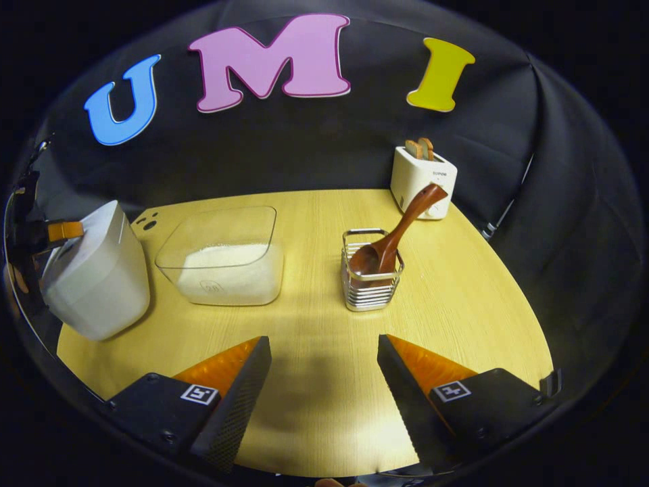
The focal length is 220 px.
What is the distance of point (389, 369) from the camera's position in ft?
0.352

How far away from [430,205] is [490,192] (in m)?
0.548

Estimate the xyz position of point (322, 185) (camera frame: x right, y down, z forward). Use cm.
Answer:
(-0.4, -20.0, 64.3)

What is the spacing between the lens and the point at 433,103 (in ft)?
1.364

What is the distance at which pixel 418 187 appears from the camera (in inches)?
18.08

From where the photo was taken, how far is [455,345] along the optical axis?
0.831ft

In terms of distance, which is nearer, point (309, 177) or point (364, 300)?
point (364, 300)

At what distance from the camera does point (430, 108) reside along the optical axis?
1.419 feet

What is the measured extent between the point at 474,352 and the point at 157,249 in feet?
2.391

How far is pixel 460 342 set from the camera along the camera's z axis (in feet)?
0.840

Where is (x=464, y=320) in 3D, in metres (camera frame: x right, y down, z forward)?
(0.236, 0.143, 0.287)

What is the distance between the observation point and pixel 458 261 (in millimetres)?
402

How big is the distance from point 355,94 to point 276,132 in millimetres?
225

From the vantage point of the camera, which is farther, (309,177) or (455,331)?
(309,177)

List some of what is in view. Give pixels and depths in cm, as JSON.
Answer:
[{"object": "rice container", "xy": [228, 266], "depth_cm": 25.9}, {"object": "wooden spoon", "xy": [393, 239], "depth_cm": 28.2}]

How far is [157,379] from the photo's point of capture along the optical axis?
0.058m

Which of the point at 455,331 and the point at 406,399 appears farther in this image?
the point at 455,331

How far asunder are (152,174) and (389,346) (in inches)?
29.79
